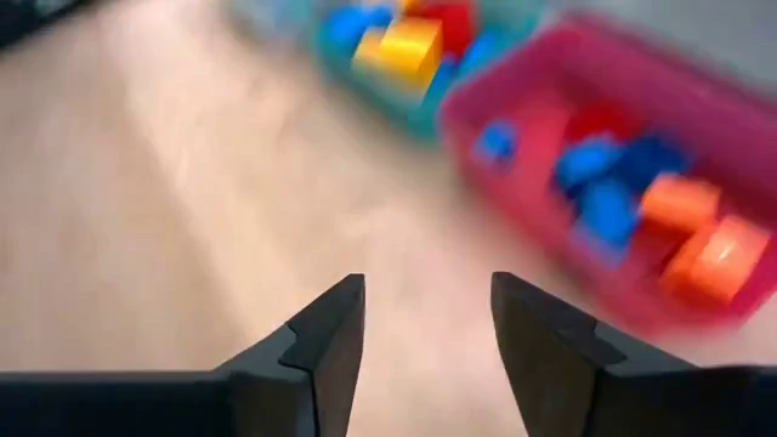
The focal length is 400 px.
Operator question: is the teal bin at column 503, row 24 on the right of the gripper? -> yes
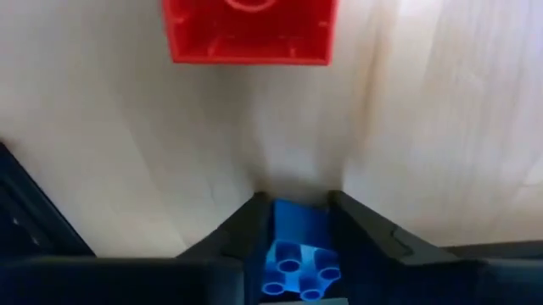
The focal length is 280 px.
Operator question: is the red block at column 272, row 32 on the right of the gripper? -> no
